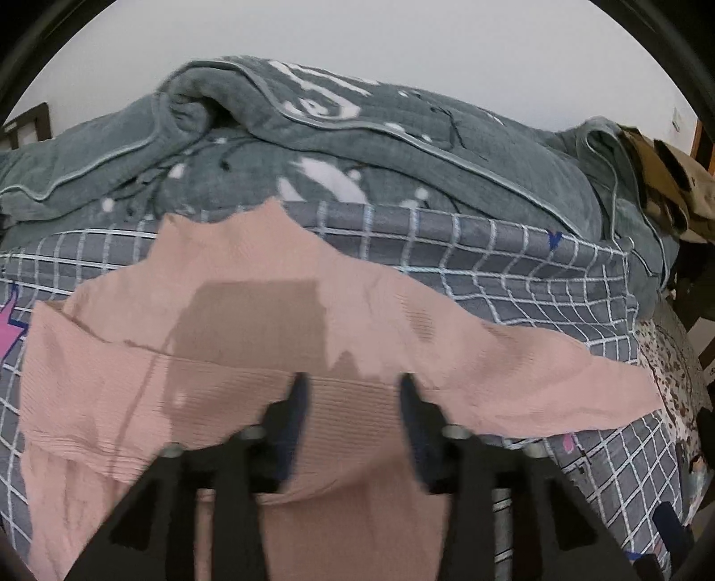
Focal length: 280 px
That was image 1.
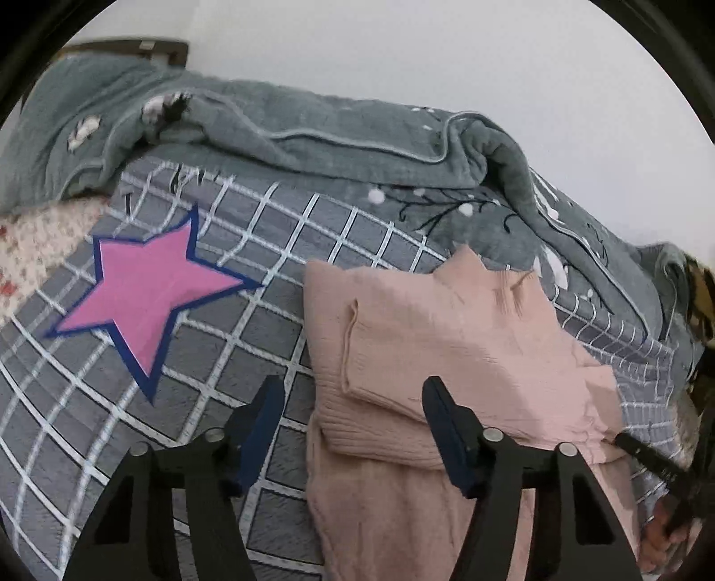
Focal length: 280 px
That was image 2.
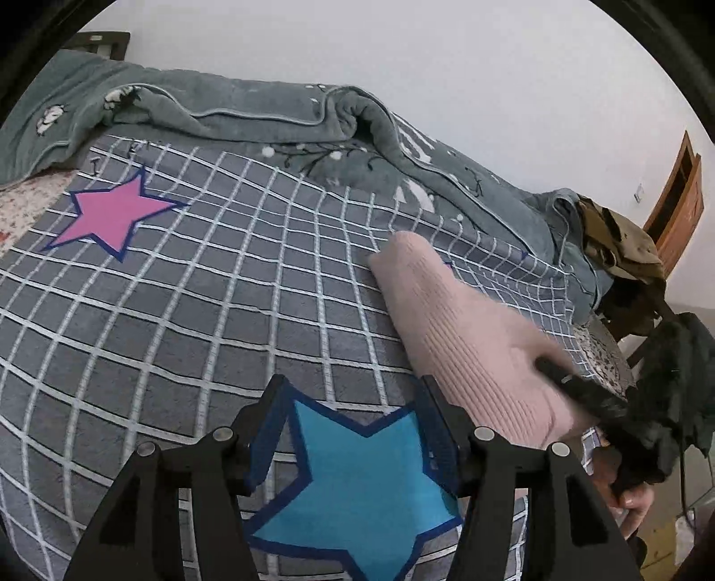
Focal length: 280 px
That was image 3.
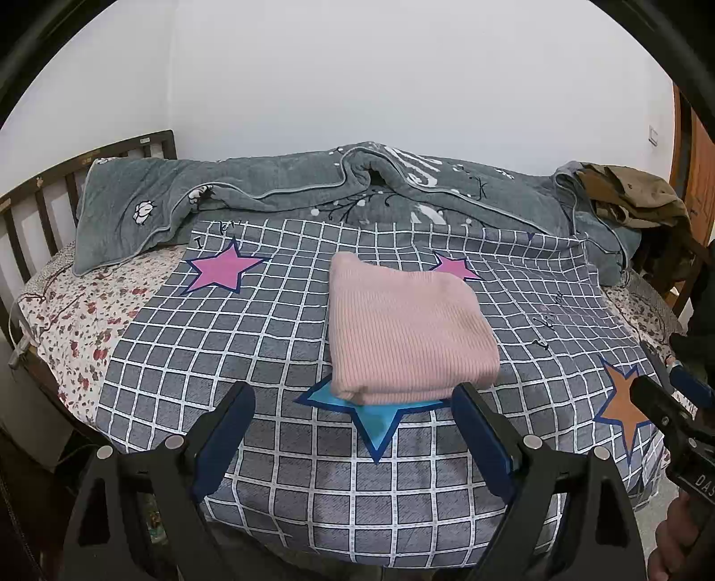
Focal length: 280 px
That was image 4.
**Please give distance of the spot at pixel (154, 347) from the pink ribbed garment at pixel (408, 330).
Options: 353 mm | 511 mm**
353 mm

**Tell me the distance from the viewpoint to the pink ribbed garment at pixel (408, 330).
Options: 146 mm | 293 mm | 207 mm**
293 mm

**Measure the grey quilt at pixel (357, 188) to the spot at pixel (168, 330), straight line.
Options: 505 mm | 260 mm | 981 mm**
505 mm

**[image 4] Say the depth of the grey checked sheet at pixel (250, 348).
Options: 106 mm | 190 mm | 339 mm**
339 mm

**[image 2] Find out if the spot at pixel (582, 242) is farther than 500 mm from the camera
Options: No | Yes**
No

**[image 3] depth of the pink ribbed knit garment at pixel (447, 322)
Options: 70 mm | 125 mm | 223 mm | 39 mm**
223 mm

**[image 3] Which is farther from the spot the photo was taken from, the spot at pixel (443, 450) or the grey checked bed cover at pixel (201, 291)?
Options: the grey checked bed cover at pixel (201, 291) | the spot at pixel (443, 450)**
the grey checked bed cover at pixel (201, 291)

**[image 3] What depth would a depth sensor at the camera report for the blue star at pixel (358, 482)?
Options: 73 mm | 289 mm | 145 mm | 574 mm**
145 mm

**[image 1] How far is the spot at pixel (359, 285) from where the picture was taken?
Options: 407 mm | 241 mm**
241 mm

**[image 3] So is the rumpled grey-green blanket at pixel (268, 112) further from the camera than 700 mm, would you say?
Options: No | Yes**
No

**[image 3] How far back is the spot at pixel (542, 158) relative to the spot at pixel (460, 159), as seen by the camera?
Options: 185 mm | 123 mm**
123 mm

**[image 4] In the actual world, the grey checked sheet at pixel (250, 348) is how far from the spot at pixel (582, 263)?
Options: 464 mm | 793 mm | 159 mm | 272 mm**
793 mm

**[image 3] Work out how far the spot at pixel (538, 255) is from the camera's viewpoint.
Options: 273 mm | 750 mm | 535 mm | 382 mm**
535 mm

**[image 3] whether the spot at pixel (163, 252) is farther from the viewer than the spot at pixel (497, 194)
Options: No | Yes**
No

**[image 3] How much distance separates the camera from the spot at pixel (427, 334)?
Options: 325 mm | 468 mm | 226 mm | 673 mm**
226 mm

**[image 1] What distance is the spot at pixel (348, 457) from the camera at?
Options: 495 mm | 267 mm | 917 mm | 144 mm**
144 mm

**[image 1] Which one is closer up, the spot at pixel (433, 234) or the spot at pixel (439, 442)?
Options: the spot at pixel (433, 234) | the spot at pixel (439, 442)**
the spot at pixel (439, 442)

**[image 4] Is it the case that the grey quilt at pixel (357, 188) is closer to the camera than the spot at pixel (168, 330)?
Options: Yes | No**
No

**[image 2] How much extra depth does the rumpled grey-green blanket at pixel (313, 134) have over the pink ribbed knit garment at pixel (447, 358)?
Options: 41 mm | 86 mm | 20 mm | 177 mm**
86 mm

